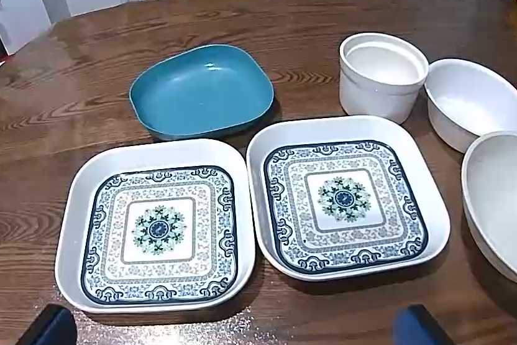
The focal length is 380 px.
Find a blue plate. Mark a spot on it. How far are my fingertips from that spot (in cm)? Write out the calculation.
Where the fingertips would meet: pixel (239, 300), depth ~ 13.1 cm
Blue plate: pixel (209, 91), depth ~ 36.7 cm
Ahead = object depth - fingertip depth = 36.7 - 13.1 = 23.6 cm
Right of the fingertips ~ -3.1 cm
Down from the fingertips ~ -14.2 cm
Total distance = sqrt(ahead**2 + right**2 + down**2) = sqrt(23.6**2 + (-3.1)**2 + (-14.2)**2) = 27.7 cm
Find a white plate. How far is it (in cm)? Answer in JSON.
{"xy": [347, 198], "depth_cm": 28.8}
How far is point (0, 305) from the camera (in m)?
0.25
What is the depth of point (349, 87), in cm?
31.1
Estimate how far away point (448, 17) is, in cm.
46.9
